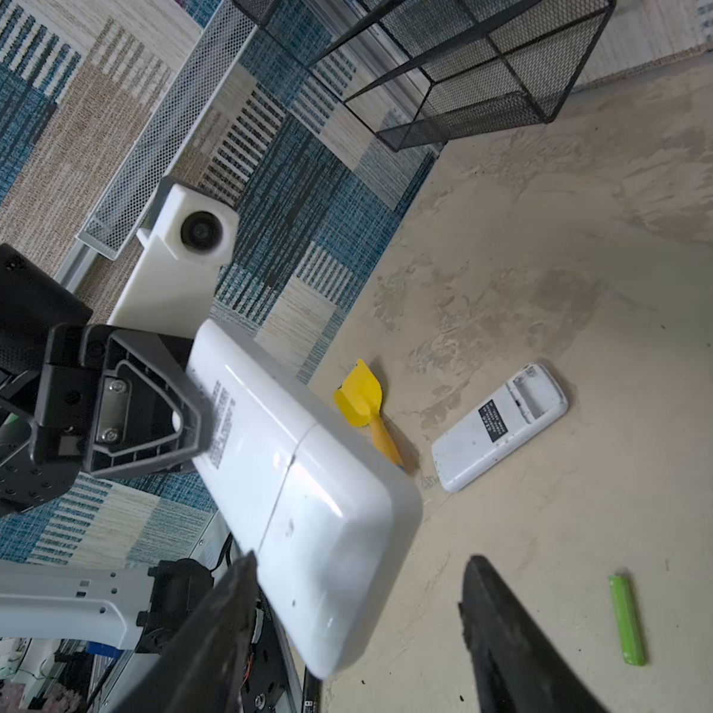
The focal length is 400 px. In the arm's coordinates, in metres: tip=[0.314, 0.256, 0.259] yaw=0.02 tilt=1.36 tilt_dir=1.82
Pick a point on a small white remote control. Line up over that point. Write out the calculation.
Small white remote control: pixel (527, 404)
Spot straight below the gripper: (366, 585)
Error right in the picture ≈ -0.025 m, ignoring height (the point only appears right of the landing spot because of the viewpoint)
Error up in the picture ≈ 0.184 m
Picture right, in the arm's axes = (cos(yaw), sin(yaw)) = (cos(0.02), sin(0.02)) = (1.000, 0.020)
Picture up, in the arm's axes = (-sin(yaw), cos(yaw)) = (-0.020, 1.000)
Move = error right * picture right + error up * picture up = -0.025 * (1.000, 0.020) + 0.184 * (-0.020, 1.000) = (-0.029, 0.183) m
New position = tip + move = (0.314, 0.256) + (-0.029, 0.183) = (0.285, 0.439) m
Length of the move = sqrt((-0.029)^2 + 0.183^2) = 0.185 m
Lined up before moving (within 0.02 m)? 0.185 >= 0.02, so no
